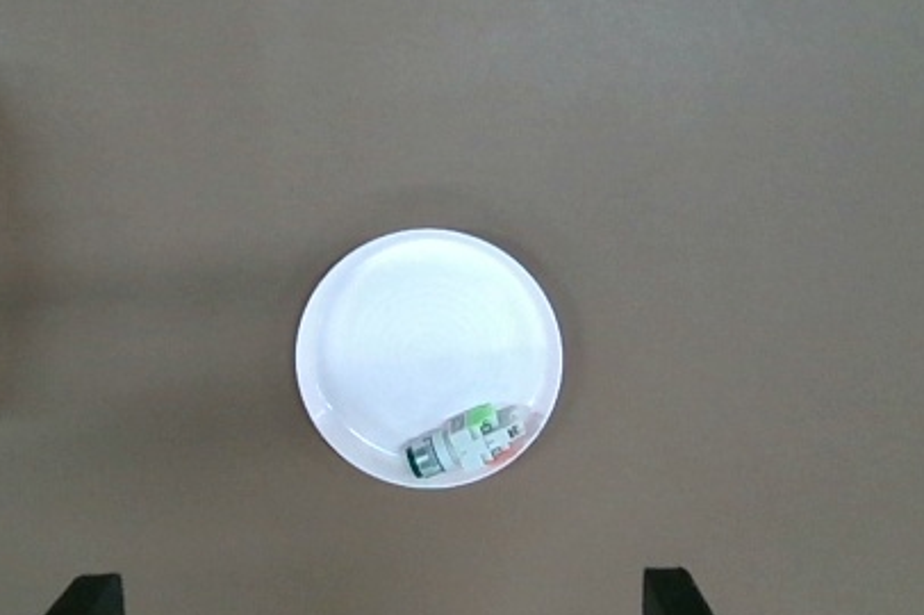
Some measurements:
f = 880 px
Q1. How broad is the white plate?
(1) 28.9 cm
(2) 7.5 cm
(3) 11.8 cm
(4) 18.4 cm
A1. (4) 18.4 cm

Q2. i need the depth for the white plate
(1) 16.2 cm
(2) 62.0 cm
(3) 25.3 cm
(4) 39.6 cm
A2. (2) 62.0 cm

